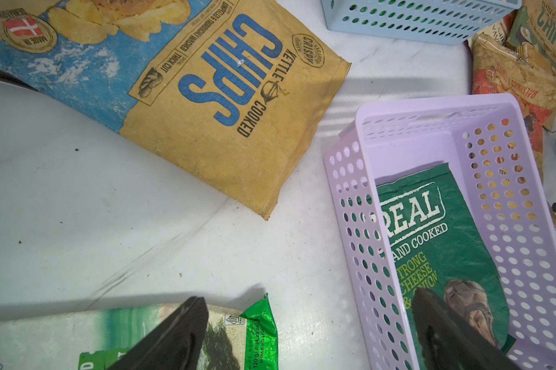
Q1. What left/right and up/down correction puts the blue-label CHIPS bag at <212, 80> dead ahead of the jaws, in mm? Number only. Use signs: + is left and down.
A1. [+77, -83]

Q2. From the end effector's own viewpoint, up or down to point at the lilac basket at <467, 131>?
A2. up

Q3. How far left or right should I steer the arm to line up with the blue basket at <430, 21>, in mm? Number only. Count left as positive.
A3. -180

Q4. gripper has to go left to reach the lilac basket at <467, 131>? (yes/no)
A4. No

Q5. What is the up/down distance the TCP must travel in the tool frame to align with the blue basket at <430, 21>, in mm? Number only. Positive means down.
A5. -148

